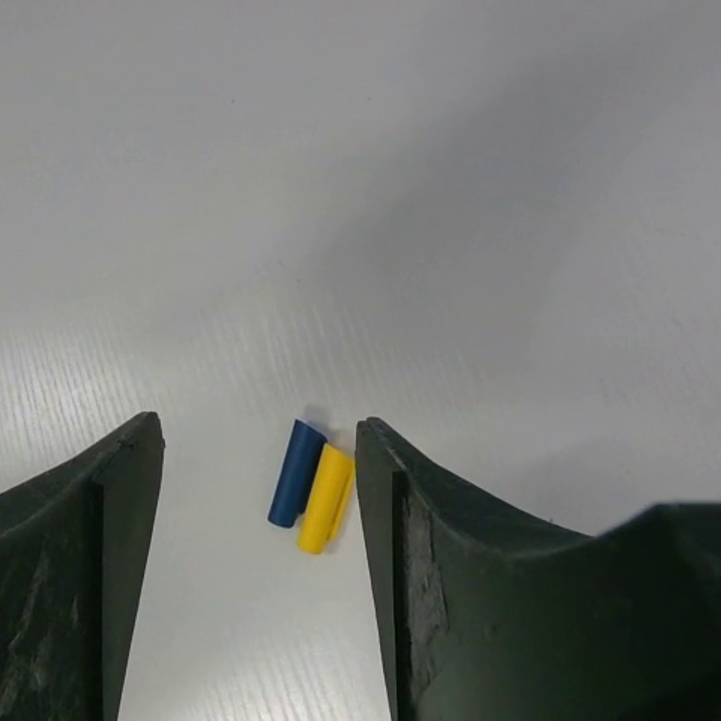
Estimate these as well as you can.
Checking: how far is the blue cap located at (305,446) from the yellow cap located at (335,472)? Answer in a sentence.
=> The estimated distance from the yellow cap located at (335,472) to the blue cap located at (305,446) is 1.5 cm.
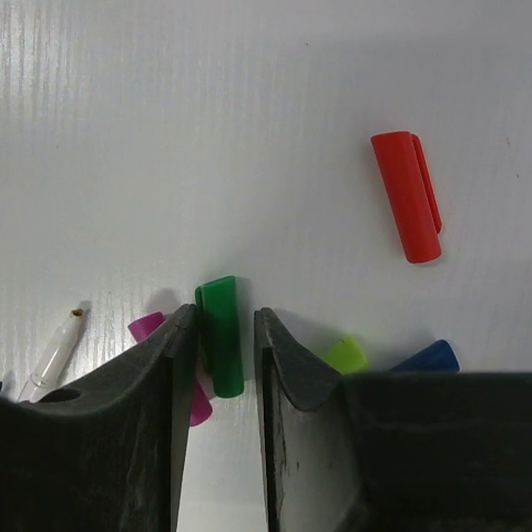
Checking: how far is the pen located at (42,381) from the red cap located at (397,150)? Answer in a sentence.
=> The estimated distance from the red cap located at (397,150) to the pen located at (42,381) is 14.2 cm.
